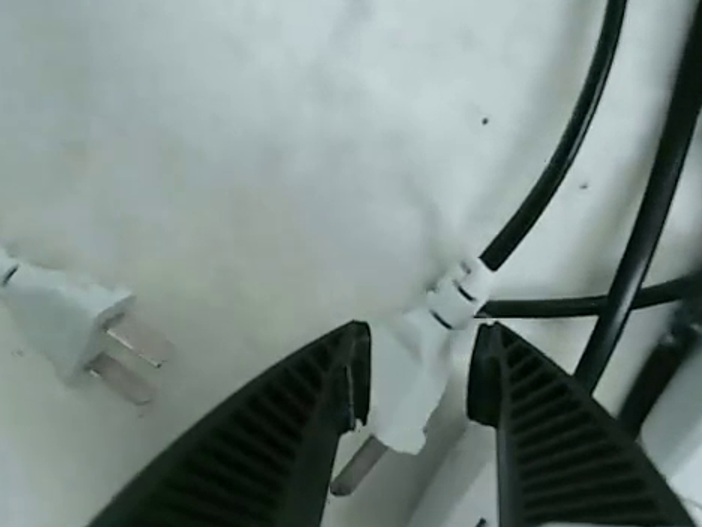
Looking through the camera, point x=254, y=332 is about 0.157 m away.
The distance between the lens and point x=294, y=425 is 0.106 m.
The camera's distance to point x=393, y=117 comes out to 0.134 m.
The image puts point x=623, y=434 at a depth of 0.096 m.
In camera coordinates, point x=500, y=174 has a depth of 0.132 m.
Judging by eye, point x=240, y=302 is 0.155 m from the camera.
